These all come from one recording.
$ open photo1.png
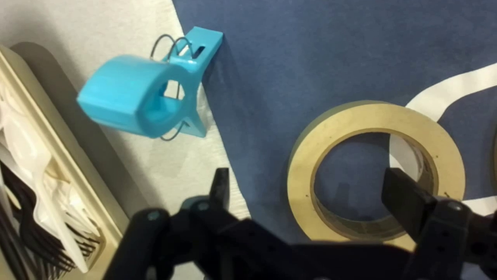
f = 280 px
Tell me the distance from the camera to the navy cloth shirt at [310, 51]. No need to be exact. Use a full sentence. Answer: The z-distance from the camera to the navy cloth shirt at [310, 51] is 20 cm.
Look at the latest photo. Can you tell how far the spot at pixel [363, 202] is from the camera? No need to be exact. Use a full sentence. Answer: The range from the camera to the spot at pixel [363, 202] is 22 cm.
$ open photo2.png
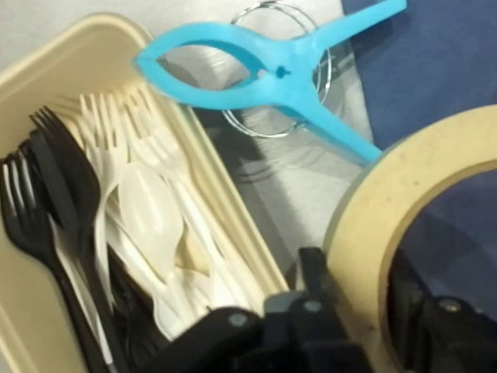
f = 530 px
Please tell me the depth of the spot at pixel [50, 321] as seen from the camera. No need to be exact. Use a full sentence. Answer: The camera sees the spot at pixel [50, 321] at a depth of 29 cm.
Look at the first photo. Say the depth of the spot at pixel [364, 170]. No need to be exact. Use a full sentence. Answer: The spot at pixel [364, 170] lies at roughly 22 cm from the camera.
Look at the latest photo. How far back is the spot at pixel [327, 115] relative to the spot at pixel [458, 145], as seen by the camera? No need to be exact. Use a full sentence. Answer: The distance from the camera to the spot at pixel [327, 115] exceeds that to the spot at pixel [458, 145] by 9 cm.
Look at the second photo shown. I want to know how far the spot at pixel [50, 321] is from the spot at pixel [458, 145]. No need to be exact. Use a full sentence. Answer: The spot at pixel [50, 321] and the spot at pixel [458, 145] are 24 cm apart.
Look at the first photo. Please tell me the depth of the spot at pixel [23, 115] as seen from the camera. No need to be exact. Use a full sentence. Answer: The estimated depth of the spot at pixel [23, 115] from the camera is 22 cm.
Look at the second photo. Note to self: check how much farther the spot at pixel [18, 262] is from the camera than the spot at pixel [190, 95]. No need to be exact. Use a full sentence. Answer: Seen from the camera, the spot at pixel [18, 262] lies further off than the spot at pixel [190, 95] by about 8 cm.
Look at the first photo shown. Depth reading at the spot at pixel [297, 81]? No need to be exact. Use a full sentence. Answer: The image puts the spot at pixel [297, 81] at a depth of 21 cm.
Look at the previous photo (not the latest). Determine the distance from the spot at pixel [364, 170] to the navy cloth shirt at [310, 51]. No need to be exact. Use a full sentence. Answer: The 3D distance between the spot at pixel [364, 170] and the navy cloth shirt at [310, 51] comes to 10 cm.
